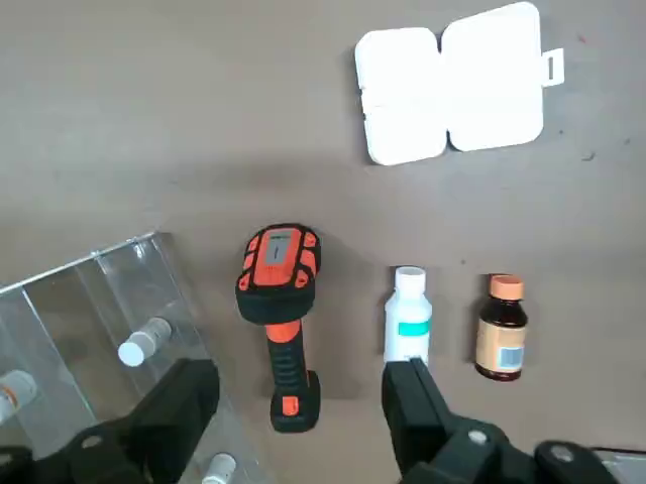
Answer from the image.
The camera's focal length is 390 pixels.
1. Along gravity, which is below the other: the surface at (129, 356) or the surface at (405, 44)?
It's the surface at (405, 44).
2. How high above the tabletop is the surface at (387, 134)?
It's 2.9 cm up.
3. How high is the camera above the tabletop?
It's 38.9 cm up.
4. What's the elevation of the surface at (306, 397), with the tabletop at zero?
Its height is 7.2 cm.
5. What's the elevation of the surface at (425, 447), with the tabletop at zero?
Its height is 30.3 cm.
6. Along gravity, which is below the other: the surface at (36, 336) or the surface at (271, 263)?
It's the surface at (271, 263).
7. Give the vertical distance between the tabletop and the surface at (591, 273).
Its height is 0.0 cm.
